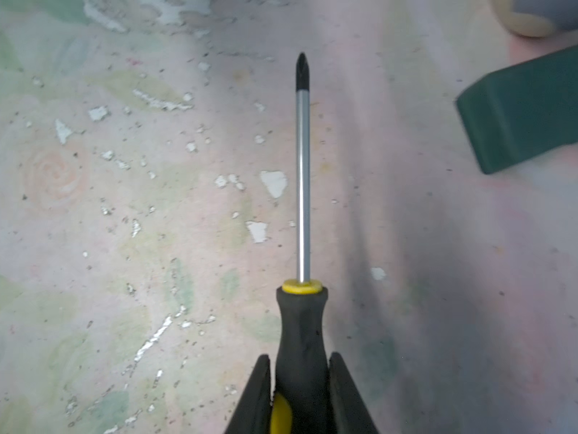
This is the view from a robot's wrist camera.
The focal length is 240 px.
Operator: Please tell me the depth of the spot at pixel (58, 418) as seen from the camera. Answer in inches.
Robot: ~5.8 inches
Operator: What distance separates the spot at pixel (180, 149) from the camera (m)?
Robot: ~0.174 meters
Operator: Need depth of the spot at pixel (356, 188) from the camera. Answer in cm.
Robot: ~18.8 centimeters
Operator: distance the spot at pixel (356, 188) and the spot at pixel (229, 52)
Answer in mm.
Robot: ~136 millimeters
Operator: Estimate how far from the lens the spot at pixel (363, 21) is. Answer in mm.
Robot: ~204 millimeters
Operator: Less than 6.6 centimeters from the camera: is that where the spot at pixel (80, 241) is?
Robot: no
